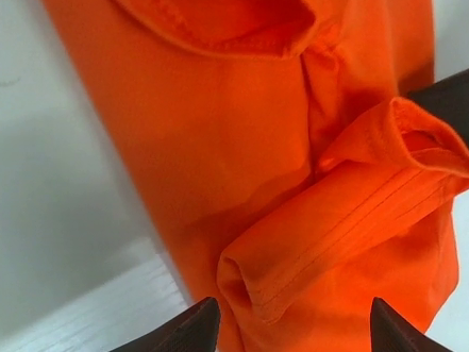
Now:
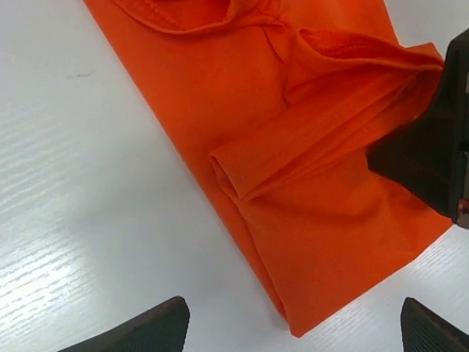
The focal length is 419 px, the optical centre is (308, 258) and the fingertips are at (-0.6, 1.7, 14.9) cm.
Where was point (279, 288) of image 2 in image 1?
out of view
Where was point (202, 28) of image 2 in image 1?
[237, 47]
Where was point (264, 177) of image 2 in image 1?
[293, 285]
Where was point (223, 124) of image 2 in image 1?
[234, 193]
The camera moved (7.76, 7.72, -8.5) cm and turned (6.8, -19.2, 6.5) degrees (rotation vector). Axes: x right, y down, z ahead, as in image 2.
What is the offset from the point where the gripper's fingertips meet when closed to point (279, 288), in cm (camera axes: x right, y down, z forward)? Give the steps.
Same point in image 1: out of view, so can't triangulate
Estimated depth ≈ 27.7 cm
Right of the camera = (x - centre x) × depth / focal length = (279 - 308) × 27.7 / 419 = -1.9 cm
Down from the camera = (y - centre y) × depth / focal length = (288 - 258) × 27.7 / 419 = 2.0 cm
Offset = (right, down, depth) - fingertips = (-1.9, 2.0, 27.7) - (-0.6, 1.7, 14.9) = (-1.3, 0.3, 12.8) cm
Between the fingers? no
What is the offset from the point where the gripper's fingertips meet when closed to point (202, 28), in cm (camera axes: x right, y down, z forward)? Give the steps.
Same point in image 1: (237, 47)
Lens distortion: small
With the camera's turn undone = (237, 47) rotated by (-6.8, 19.2, -6.5) degrees = (359, 109)
Parallax in x = 359 - 202 = 157 px
Pixels from centre = 359 - 308 = 51 px
Depth = (focal length × move right - pixels from centre × move ahead) / parallax = (419 × 7.76 - 51 × (-8.5)) / 157 = (3251.44 - (-433.5)) / 157 = 3684.94 / 157 = 23.5 cm
Right of the camera ≈ -6.0 cm
Down from the camera ≈ -13.1 cm
Offset = (right, down, depth) - fingertips = (-6.0, -13.1, 23.5) - (-0.6, 1.7, 14.9) = (-5.4, -14.8, 8.6) cm
Between the fingers? no
